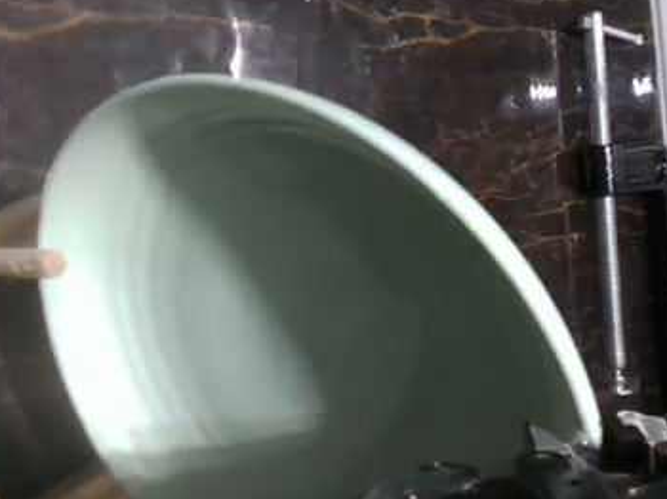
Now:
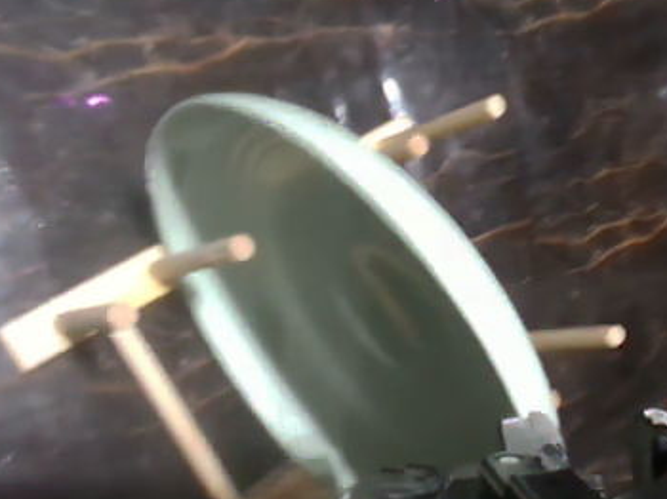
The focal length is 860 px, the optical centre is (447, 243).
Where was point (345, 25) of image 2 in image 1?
[202, 14]
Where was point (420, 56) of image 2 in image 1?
[279, 58]
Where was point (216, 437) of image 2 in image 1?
out of view
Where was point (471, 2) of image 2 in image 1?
[340, 11]
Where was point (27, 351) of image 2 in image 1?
out of view
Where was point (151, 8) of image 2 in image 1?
out of view
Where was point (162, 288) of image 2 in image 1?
out of view
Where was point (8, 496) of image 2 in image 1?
out of view
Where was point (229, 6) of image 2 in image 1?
out of view
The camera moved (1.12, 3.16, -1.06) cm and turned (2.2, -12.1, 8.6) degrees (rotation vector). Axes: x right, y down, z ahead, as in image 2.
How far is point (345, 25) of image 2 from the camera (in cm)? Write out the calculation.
In image 1: (202, 14)
Lens distortion: small
Without the rotation = (202, 14) rotated by (-2.2, 12.1, -8.6) degrees = (363, 81)
Parallax in y = 81 - 25 = 56 px
Pixels from centre = 81 - 243 = -162 px
Depth = (focal length * move down - pixels from centre * move ahead) / parallax = (860 * 3.16 - (-162) * (-1.06)) / 56 = (2717.6 - 171.72) / 56 = 2545.88 / 56 = 45.5 cm
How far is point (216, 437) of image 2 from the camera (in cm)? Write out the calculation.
In image 1: out of view, so can't triangulate
Estimated depth: about 38.5 cm
